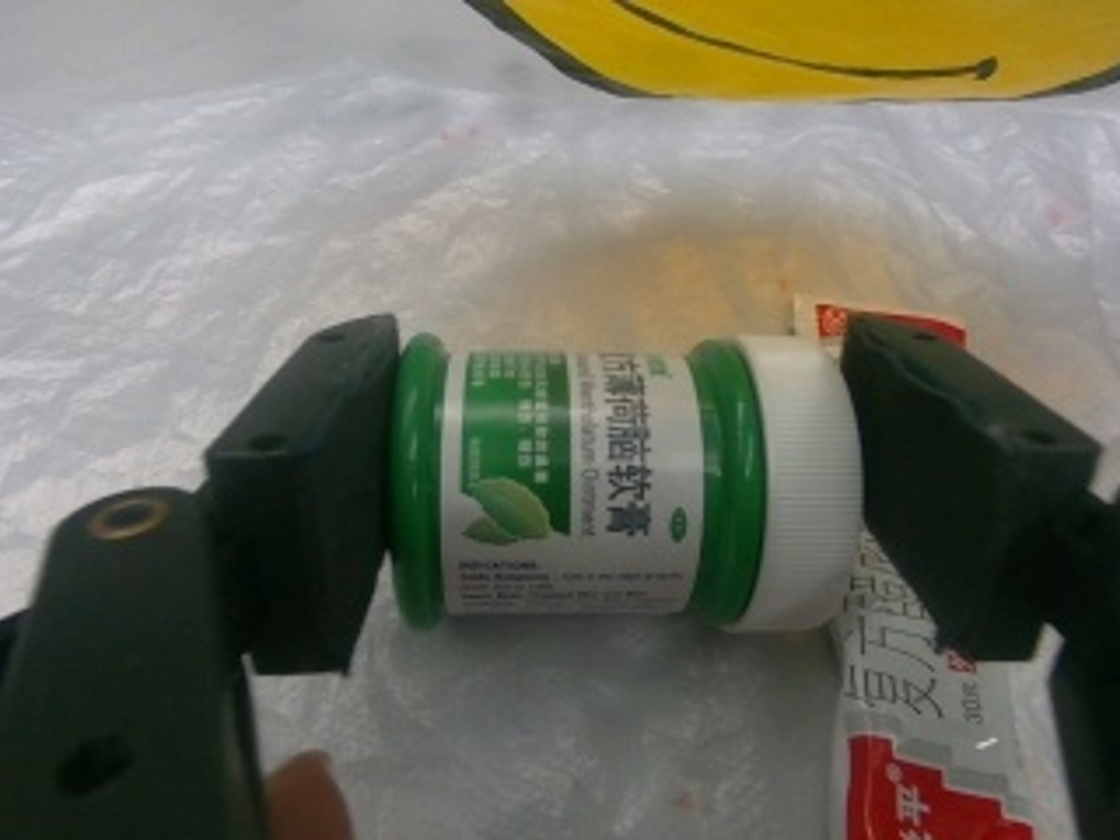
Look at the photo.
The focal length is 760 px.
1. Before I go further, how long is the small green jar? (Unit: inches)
2.0in.
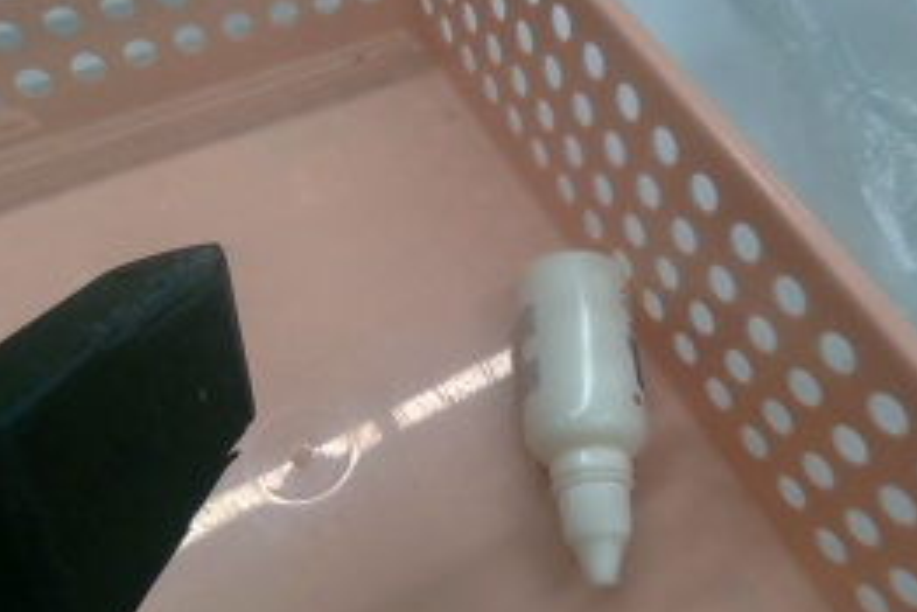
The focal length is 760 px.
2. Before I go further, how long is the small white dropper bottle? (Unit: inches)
3.3in.
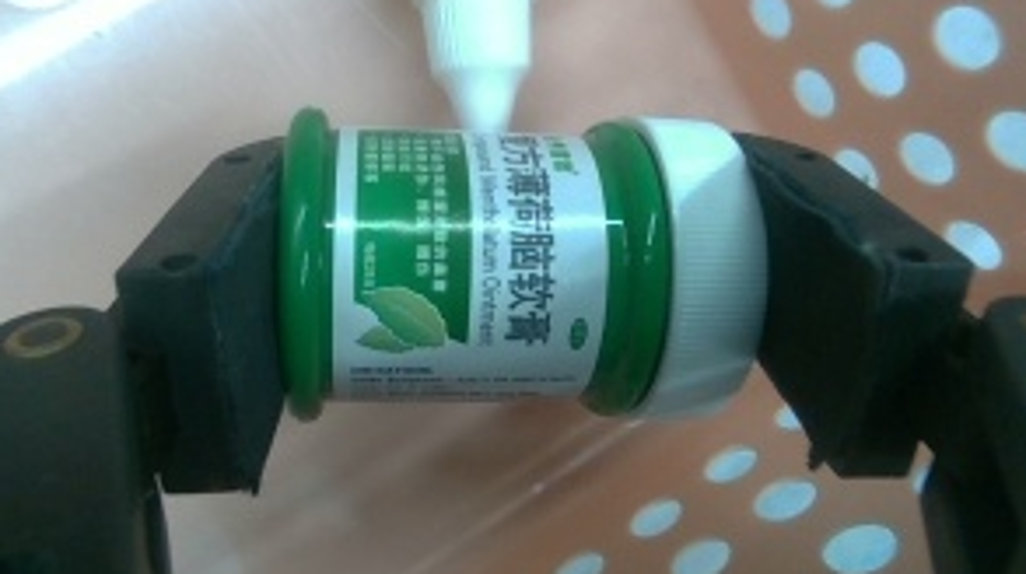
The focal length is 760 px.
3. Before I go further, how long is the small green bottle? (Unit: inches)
2.0in.
